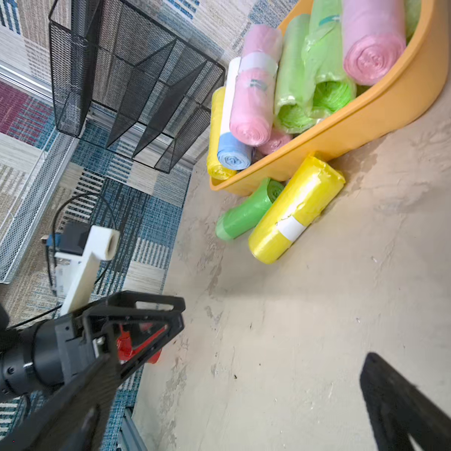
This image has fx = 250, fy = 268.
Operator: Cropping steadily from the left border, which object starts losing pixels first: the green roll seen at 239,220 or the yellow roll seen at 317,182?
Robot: the green roll
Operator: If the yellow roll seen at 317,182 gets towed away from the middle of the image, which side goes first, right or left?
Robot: right
